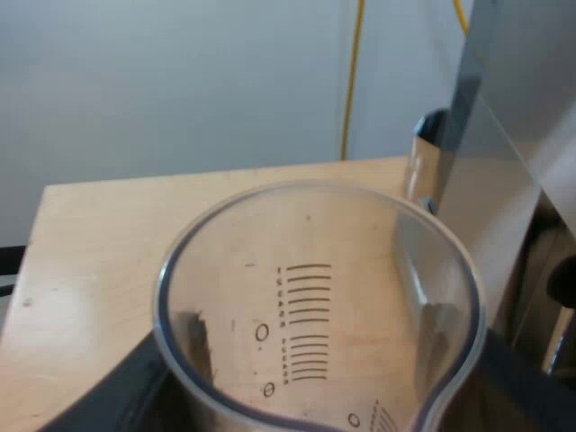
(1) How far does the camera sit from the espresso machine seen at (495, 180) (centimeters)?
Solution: 31.4 centimeters
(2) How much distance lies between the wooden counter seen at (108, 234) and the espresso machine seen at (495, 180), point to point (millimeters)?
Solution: 388 millimeters
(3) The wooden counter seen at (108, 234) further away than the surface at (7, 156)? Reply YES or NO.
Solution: NO
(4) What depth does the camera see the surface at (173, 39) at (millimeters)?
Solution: 952 millimeters
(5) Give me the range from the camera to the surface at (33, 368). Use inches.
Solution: 17.6 inches
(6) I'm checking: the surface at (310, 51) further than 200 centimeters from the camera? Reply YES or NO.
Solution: NO
